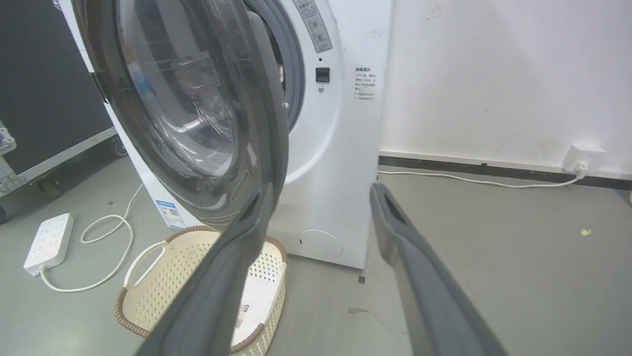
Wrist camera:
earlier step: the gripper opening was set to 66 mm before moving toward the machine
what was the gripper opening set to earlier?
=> it was set to 66 mm.
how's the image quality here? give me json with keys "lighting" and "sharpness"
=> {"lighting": "fairly bright and even", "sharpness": "a bit soft and hazy"}
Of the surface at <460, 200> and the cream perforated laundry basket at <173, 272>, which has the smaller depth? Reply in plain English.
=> It's the cream perforated laundry basket at <173, 272>.
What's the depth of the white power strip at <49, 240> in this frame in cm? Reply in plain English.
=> 73.7 cm, roughly.
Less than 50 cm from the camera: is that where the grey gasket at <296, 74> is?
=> yes
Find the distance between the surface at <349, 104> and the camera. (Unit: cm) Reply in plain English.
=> 37.4 cm, roughly.
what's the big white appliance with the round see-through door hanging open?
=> it's a front-loading washing machine.
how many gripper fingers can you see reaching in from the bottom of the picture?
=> there are two gripper fingers.
